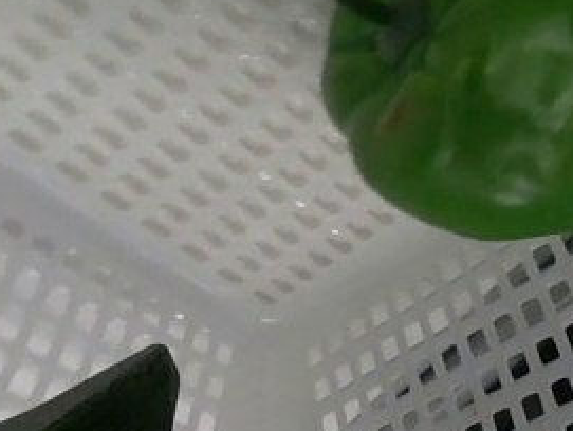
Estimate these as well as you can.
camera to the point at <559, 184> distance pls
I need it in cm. 19.1 cm.
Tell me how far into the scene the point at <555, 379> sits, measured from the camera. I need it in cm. 23.8 cm.
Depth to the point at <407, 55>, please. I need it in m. 0.196 m.
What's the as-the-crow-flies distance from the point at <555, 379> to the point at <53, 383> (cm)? 15.2 cm.
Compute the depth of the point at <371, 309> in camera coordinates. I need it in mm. 308 mm.
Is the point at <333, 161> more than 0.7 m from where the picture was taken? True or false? False.
